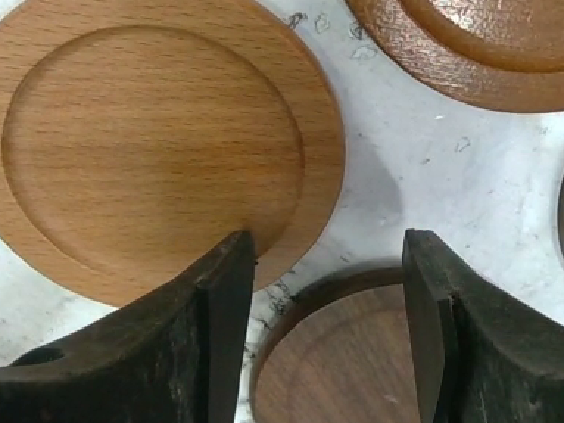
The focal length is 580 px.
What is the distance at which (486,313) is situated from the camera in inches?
3.44

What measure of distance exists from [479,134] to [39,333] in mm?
136

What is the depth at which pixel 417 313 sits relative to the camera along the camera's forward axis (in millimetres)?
116

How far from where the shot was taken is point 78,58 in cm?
13.1

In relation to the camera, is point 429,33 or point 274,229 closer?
point 429,33

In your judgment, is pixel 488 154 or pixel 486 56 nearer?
pixel 486 56

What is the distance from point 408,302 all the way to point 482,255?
4.9 cm

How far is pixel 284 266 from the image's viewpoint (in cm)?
15.9

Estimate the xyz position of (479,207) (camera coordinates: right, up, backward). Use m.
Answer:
(0.056, 0.001, -0.160)

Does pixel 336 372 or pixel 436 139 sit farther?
pixel 336 372

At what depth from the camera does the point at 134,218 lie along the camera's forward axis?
152 mm

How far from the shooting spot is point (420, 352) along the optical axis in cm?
11.3

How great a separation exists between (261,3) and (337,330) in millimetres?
95

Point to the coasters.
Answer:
[153,136]

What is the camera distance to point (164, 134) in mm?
141

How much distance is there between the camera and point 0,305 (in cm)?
17.2

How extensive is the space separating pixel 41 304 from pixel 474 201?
0.12 meters

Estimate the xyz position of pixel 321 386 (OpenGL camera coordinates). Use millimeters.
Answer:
(13, -54, -184)
